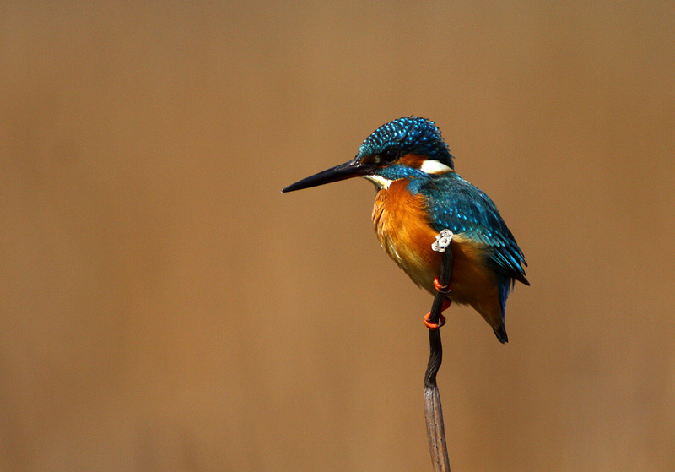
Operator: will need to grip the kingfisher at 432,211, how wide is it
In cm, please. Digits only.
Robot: 4.8
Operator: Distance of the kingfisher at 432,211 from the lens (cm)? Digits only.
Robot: 36.6
